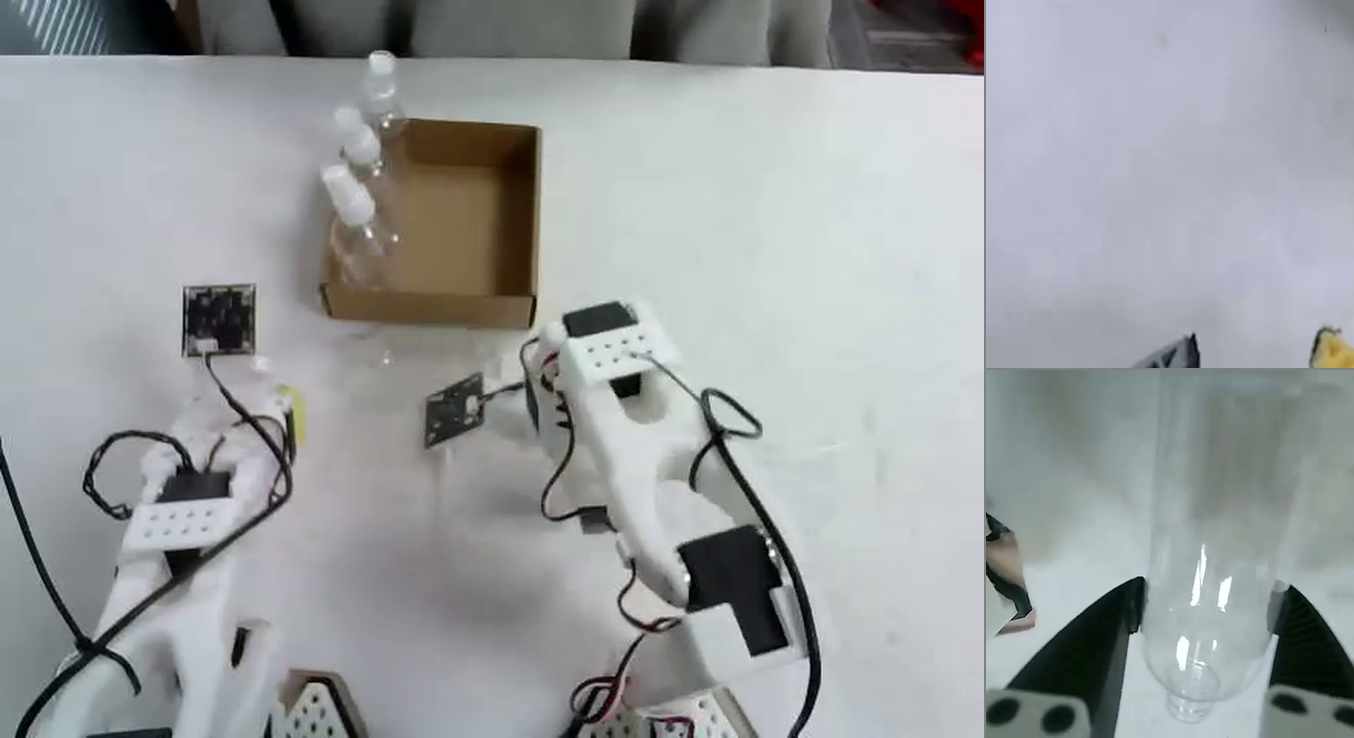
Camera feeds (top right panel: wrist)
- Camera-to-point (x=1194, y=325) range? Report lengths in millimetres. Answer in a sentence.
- From the look of it, point (x=1194, y=325) is 151 mm from the camera.
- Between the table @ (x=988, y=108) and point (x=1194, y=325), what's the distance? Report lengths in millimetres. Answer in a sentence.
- The segment joining the table @ (x=988, y=108) and point (x=1194, y=325) has a length of 74 mm.
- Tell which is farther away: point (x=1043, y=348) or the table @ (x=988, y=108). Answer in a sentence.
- Comparing how far point (x=1043, y=348) and the table @ (x=988, y=108) are from the camera, the farther is the table @ (x=988, y=108).
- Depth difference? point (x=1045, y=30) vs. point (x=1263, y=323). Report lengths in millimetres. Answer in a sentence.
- Measured from the camera, point (x=1045, y=30) sits behind point (x=1263, y=323) by 35 mm.
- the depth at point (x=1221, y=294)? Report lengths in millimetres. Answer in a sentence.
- In this image, the depth of point (x=1221, y=294) is roughly 152 mm.
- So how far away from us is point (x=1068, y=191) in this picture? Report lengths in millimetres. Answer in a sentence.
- The photo places point (x=1068, y=191) at a depth of 167 mm.
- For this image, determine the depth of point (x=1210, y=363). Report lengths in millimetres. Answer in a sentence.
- The depth at point (x=1210, y=363) is 147 mm.
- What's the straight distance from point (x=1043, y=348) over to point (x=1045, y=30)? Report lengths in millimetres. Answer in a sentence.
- The distance of point (x=1043, y=348) from point (x=1045, y=30) is about 80 mm.
